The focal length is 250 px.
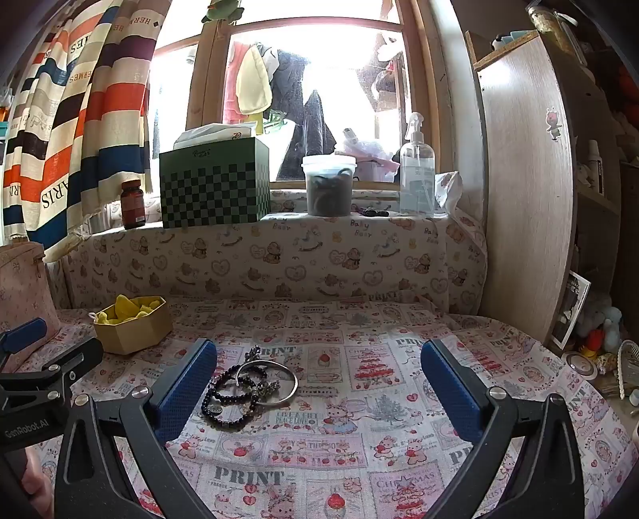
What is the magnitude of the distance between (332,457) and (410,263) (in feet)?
1.133

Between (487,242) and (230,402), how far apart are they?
47.2 centimetres

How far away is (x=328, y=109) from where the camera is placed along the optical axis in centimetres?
80.0

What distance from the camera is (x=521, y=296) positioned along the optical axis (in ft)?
0.949

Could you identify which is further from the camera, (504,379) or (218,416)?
(504,379)

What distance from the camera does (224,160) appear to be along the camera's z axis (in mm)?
324

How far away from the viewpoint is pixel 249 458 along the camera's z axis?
5.31 inches

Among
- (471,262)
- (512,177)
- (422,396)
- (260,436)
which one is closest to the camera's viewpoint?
(260,436)

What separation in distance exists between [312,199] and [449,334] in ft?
1.009

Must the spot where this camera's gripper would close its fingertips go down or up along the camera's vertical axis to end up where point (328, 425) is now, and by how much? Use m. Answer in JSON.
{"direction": "down", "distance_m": 0.091}

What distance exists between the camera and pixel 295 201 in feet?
1.579

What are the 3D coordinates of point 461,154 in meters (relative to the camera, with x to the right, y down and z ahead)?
(0.313, -0.253, 0.429)

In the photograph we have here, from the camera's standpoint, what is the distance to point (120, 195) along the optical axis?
0.375 metres

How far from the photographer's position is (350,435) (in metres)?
0.160

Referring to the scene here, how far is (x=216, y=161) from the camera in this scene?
0.323 m

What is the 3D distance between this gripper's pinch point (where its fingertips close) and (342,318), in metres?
0.226

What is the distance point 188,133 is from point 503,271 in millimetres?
612

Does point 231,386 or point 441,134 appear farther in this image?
point 441,134

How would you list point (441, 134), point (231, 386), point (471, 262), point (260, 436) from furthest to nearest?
point (441, 134), point (471, 262), point (231, 386), point (260, 436)

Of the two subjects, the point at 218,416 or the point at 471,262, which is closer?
the point at 218,416

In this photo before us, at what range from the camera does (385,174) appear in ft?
1.909

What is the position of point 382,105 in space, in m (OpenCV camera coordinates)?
(0.292, -0.755, 0.917)

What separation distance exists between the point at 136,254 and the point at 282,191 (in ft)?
1.088

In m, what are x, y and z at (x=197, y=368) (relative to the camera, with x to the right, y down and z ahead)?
(-0.050, 0.040, 0.086)

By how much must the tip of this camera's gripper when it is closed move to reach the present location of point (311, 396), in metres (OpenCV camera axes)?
(-0.008, 0.081, 0.076)

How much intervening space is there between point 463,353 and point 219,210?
394 millimetres

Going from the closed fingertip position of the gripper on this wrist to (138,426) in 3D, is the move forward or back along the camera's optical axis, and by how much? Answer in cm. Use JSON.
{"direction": "back", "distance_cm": 8.5}
